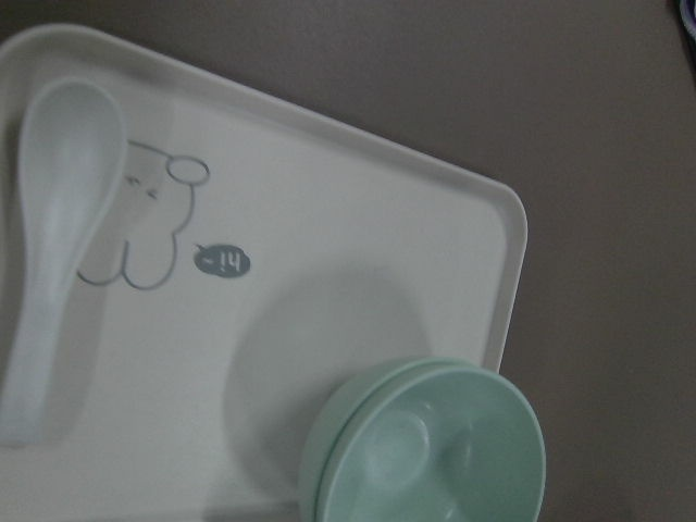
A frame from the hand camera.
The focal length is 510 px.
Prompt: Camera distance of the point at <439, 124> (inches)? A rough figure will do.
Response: 12 in

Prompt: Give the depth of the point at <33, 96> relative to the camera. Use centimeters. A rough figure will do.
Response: 20 cm

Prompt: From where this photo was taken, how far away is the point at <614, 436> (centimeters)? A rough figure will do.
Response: 46 cm

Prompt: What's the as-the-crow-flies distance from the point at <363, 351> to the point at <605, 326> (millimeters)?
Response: 246 mm

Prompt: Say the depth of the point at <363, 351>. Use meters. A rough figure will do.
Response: 0.30 m

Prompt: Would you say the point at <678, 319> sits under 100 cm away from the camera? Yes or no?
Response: yes

